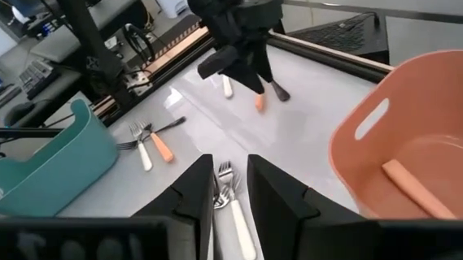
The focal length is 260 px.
How far is the white handle near <241, 225> from me, looking through this camera?
A. 63.7 centimetres B. 36.7 centimetres
B.
In which lateral direction, left or right, does the white handle near <241, 225> sit relative to the gripper?
A. left B. right
B.
Align with the orange handle near <165, 152>: left or right?
A. left B. right
A.
How far is it, along the gripper's heading, from the fingertips to the orange handle near <165, 152>?
A. 13.0 centimetres B. 37.8 centimetres C. 22.2 centimetres D. 7.6 centimetres
B.
How much up-down offset separates the white handle near <241, 225> from the TCP's approach line in the tool frame?
A. 21.0 centimetres up B. 21.0 centimetres down
B.
